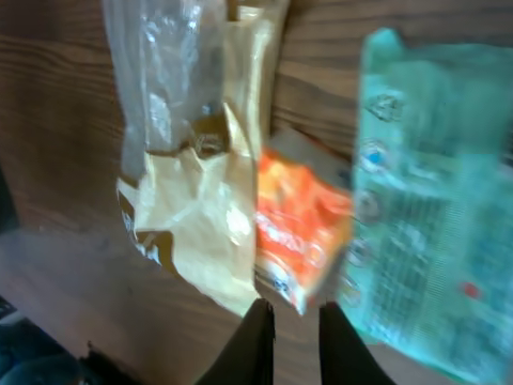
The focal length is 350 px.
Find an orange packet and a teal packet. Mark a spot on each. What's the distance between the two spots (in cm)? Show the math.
Orange packet: pixel (302, 218), depth ≈ 14.6 cm
Teal packet: pixel (485, 133), depth ≈ 10.5 cm
Offset across the image ≈ 6.3 cm
Depth offset = 14.6 − 10.5 = 4.1 cm
Straight-line distance = √(offset across the image² + depth offset²) = √(6.3² + 4.1²) = 7.5 cm
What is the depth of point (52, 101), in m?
0.269
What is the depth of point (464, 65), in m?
0.108
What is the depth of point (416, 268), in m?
0.127
